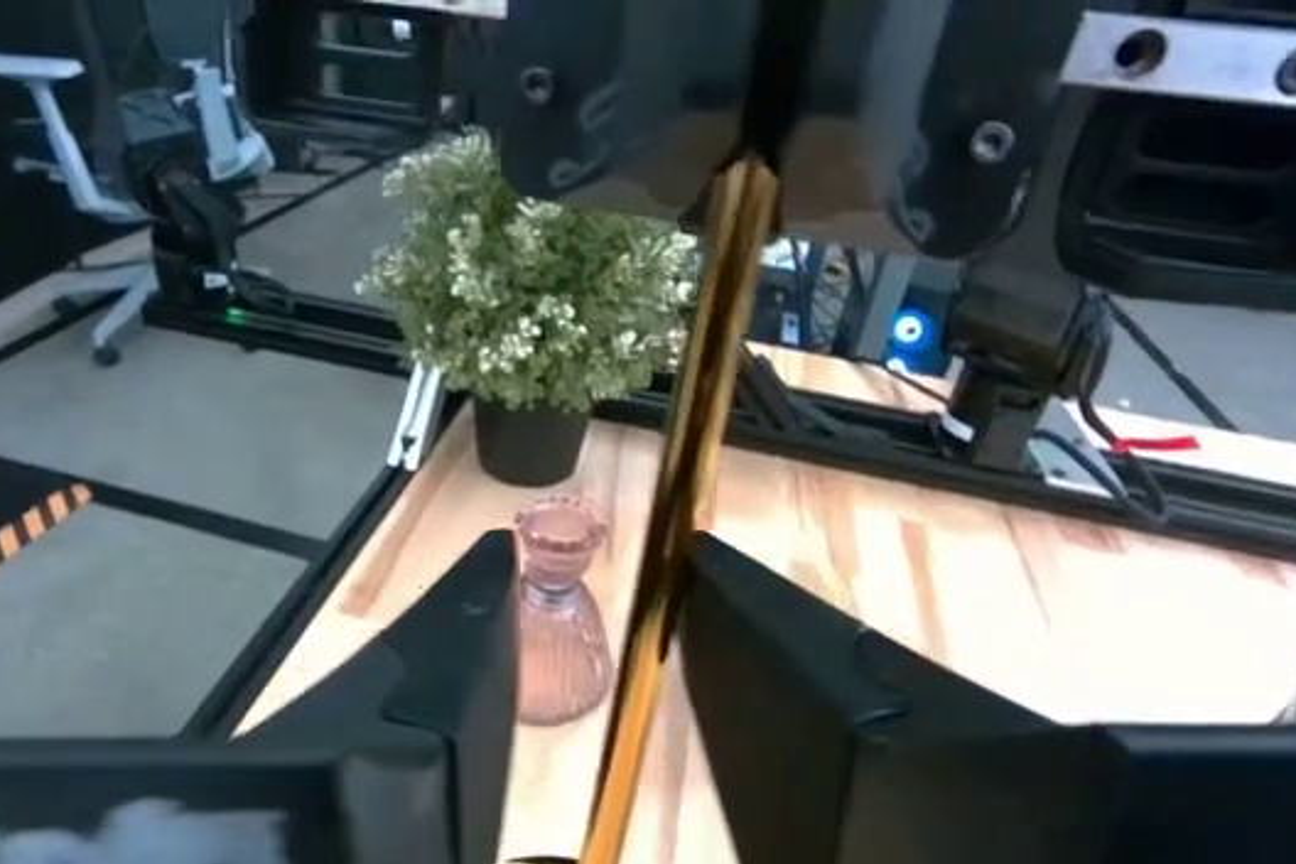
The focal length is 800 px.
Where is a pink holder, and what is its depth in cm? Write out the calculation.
Pixel: (558, 612)
Endpoints: (560, 492), (566, 720)
Apparent size = √((566 - 560)² + (720 - 492)²) = 228 px
Physical size ≈ 10.3 cm
Distance = focal length × physical size / apparent size = 800 × 10.3 / 228 = 36.1 cm
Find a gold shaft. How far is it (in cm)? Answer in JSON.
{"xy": [683, 467], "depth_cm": 9.6}
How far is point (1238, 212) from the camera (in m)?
0.12
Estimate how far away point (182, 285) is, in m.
0.62
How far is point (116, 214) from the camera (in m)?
2.07
